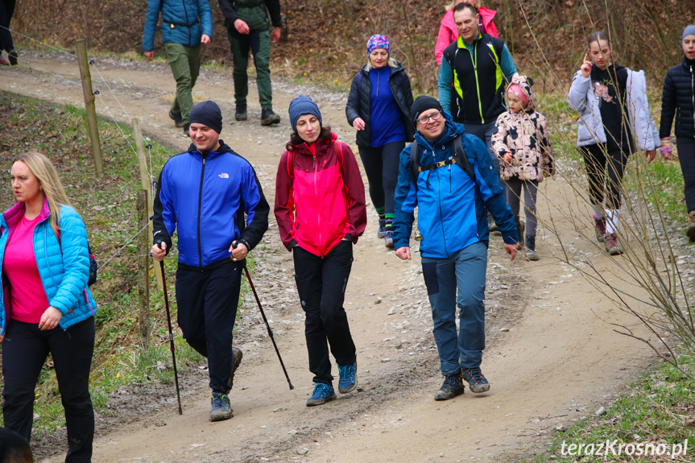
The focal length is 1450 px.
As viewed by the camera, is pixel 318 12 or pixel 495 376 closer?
pixel 495 376

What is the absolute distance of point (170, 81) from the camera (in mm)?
36531

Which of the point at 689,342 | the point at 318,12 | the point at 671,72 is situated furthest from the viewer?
the point at 318,12

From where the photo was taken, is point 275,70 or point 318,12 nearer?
point 275,70

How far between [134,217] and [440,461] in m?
12.7

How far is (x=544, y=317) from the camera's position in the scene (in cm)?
1451

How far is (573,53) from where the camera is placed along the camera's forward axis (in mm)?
35125

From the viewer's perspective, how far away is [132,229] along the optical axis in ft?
66.6

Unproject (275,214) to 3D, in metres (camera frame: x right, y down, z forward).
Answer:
(-0.57, -0.14, 11.56)

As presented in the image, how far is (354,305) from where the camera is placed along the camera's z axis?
16.6m

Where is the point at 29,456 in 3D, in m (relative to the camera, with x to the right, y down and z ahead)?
(-1.69, 1.19, 7.69)

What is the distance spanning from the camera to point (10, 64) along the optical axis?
118 feet

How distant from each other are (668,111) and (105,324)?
23.4ft

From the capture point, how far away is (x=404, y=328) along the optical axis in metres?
14.9

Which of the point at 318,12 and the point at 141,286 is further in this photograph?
the point at 318,12

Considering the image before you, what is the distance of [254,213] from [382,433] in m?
2.19

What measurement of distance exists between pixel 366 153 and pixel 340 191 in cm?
618

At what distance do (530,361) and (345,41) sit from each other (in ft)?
110

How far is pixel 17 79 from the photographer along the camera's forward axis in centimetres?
3456

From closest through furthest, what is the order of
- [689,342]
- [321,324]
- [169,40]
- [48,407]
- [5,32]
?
[689,342]
[321,324]
[48,407]
[169,40]
[5,32]

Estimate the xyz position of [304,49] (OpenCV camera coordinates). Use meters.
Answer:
(-1.36, -5.79, 46.06)

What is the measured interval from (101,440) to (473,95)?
7115mm

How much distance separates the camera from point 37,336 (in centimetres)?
905
